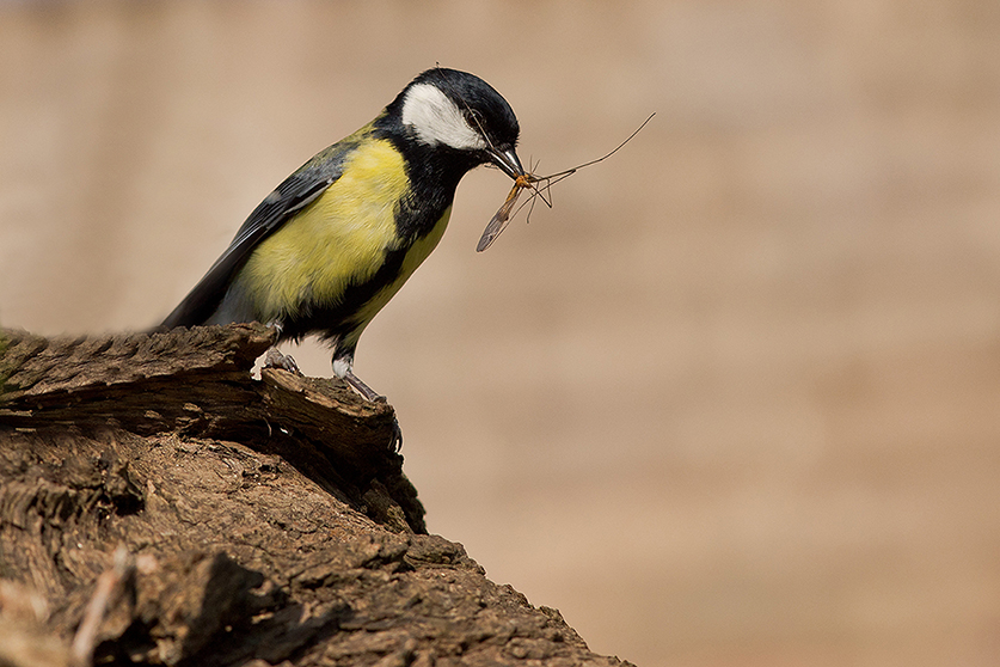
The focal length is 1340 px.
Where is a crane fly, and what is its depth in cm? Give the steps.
Location: (535, 193)
Edges: (476, 248), (655, 114)
Apparent size = √((655 − 476)² + (248 − 114)²) = 224 px
True size ≈ 5.4 cm
Depth = focal length × true size ÷ apparent size = 1340 × 5.4 ÷ 224 = 32.3 cm
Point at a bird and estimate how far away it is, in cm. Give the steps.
Location: (357, 220)
Edges: (160, 328), (497, 95)
Apparent size = √((497 − 160)² + (328 − 95)²) = 410 px
True size ≈ 9.8 cm
Depth = focal length × true size ÷ apparent size = 1340 × 9.8 ÷ 410 = 32.0 cm
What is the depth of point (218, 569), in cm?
19.6
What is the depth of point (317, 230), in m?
0.314
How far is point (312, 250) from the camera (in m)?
0.313
